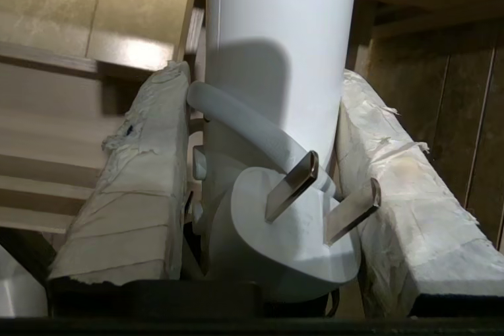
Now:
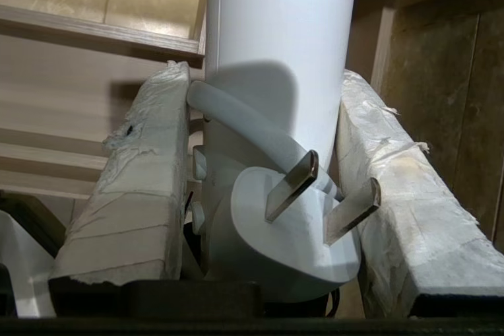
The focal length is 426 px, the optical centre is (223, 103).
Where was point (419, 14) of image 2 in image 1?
[395, 46]
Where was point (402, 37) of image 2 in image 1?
[378, 67]
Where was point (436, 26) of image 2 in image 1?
[410, 62]
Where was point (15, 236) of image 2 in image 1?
out of view
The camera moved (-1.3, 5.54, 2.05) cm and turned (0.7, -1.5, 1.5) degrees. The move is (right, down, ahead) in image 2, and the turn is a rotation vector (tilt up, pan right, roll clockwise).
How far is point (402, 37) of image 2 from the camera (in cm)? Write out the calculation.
Match in image 1: (378, 67)
Lens distortion: small
With the camera's turn undone = (378, 67) rotated by (-0.7, 1.5, -1.5) degrees = (390, 68)
Parallax in y = 68 - 37 = 31 px
Pixels from centre = 68 - 103 = -35 px
Depth = (focal length * move down - pixels from centre * move ahead) / parallax = (426 * 5.54 - (-35) * 2.05) / 31 = (2360.04 - (-71.75)) / 31 = 2431.79 / 31 = 78.4 cm
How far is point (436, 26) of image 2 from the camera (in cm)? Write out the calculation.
Match in image 1: (410, 62)
Lens distortion: small
With the camera's turn undone = (410, 62) rotated by (-0.7, 1.5, -1.5) degrees = (422, 62)
Parallax in y = 62 - 26 = 36 px
Pixels from centre = 62 - 103 = -41 px
Depth = (focal length * move down - pixels from centre * move ahead) / parallax = (426 * 5.54 - (-41) * 2.05) / 36 = (2360.04 - (-84.05)) / 36 = 2444.09 / 36 = 67.9 cm
